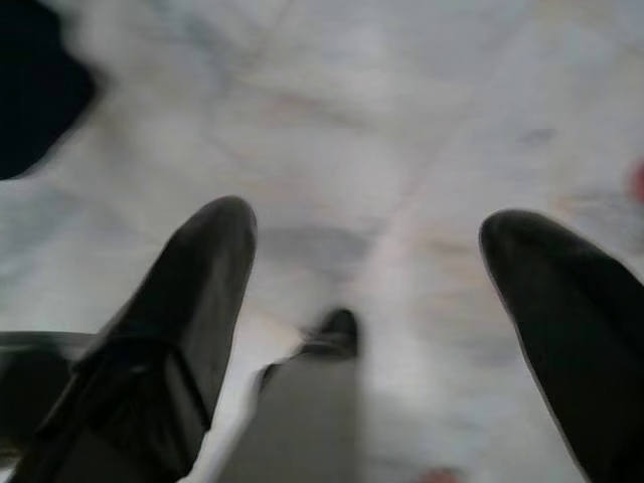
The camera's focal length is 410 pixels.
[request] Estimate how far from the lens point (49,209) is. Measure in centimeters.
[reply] Estimated at 73.3 centimeters.
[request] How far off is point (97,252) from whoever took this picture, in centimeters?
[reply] The depth is 72.8 centimeters.
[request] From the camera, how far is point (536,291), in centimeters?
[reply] 7.9 centimeters.
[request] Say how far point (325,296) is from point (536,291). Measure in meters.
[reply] Best guess: 0.537 meters.
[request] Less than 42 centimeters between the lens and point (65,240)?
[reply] no
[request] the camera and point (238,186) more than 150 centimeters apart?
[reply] no
